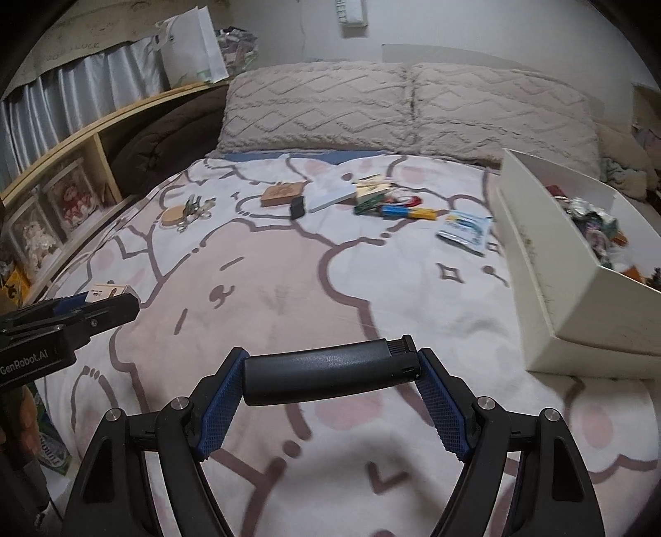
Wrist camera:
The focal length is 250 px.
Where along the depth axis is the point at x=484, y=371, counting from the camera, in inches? 6.7 in.
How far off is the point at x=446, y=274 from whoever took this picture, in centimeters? 25.4 cm.
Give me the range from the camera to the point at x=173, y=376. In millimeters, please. 192 mm.
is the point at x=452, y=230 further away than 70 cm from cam Nope.
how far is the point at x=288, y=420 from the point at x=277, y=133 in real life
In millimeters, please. 785 mm.
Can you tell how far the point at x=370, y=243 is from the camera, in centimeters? 30.4 cm.
